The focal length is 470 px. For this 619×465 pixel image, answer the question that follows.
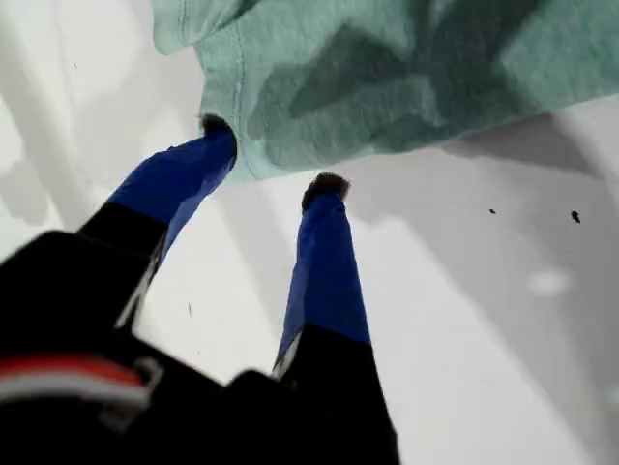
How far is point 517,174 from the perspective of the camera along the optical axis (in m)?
0.169

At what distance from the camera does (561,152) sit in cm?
15.9
